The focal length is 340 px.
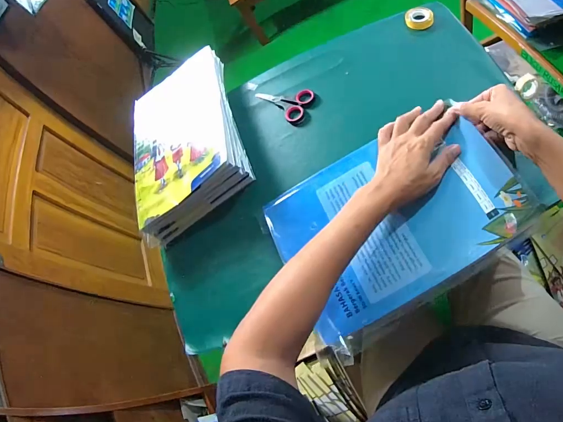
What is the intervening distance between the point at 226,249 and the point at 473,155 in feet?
1.168

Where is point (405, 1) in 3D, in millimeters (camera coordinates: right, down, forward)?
(505, -956, 1253)

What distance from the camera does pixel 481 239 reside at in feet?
1.057

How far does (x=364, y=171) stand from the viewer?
424 millimetres

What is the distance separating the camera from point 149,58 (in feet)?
5.504

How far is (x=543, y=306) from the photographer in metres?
0.411

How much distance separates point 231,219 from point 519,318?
466mm

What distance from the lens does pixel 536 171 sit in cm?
31.1

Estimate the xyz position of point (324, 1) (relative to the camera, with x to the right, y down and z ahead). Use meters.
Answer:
(0.163, -1.132, 1.597)

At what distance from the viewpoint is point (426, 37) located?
0.466m

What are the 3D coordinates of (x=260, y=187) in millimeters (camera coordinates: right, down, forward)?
(-31, -33, 497)

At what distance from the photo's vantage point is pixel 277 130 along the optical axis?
1.710ft

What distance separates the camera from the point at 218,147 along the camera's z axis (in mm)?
486

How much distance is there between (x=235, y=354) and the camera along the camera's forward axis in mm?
298

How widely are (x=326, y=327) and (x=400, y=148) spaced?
0.229 metres

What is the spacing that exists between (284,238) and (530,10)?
868 millimetres
